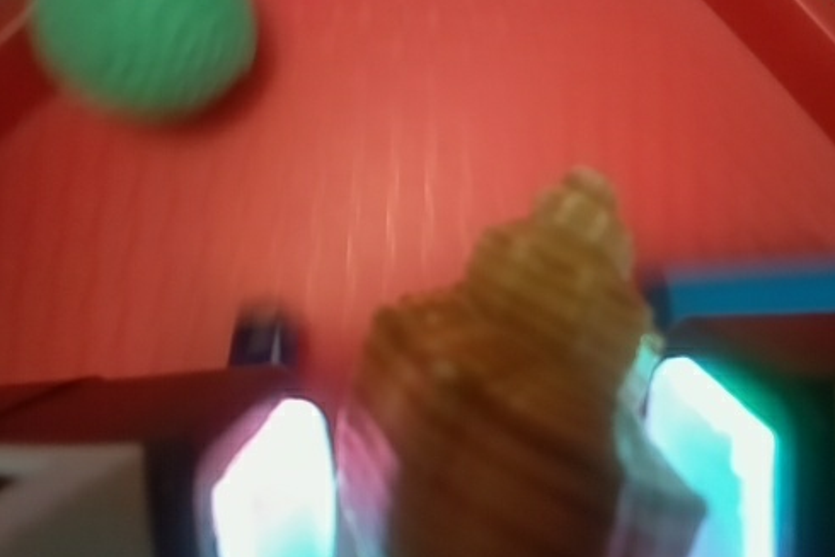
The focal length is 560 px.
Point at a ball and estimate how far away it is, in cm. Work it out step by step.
Pixel: (143, 14)
Edge pixels: (31, 11), (253, 11)
Apparent span = 253 - 31 = 222 px
Physical span ≈ 3.9 cm
Depth = focal length · physical span / apparent span = 560 · 3.9 / 222 = 9.8 cm
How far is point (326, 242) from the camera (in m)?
0.126
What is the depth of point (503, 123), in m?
0.135
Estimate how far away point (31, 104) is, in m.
0.120
